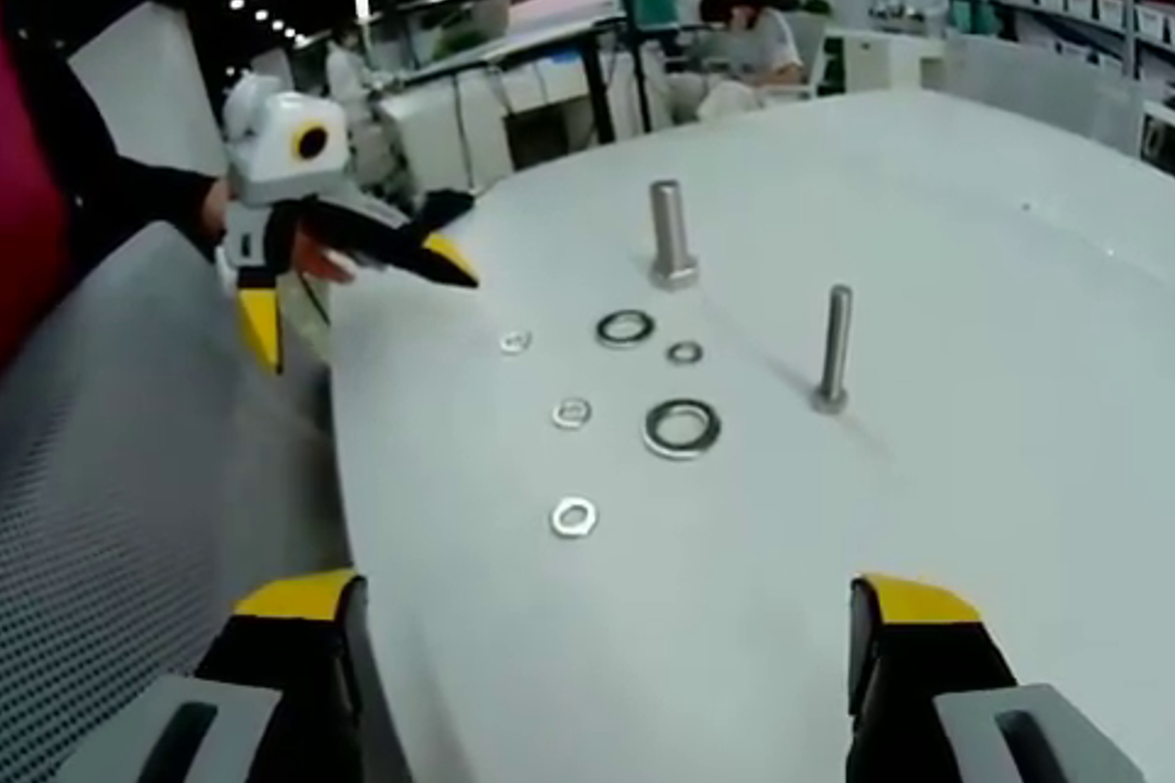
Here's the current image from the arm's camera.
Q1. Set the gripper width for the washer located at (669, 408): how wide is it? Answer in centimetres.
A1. Approximately 3.5 centimetres

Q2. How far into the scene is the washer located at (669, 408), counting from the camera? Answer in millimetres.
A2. Approximately 245 millimetres

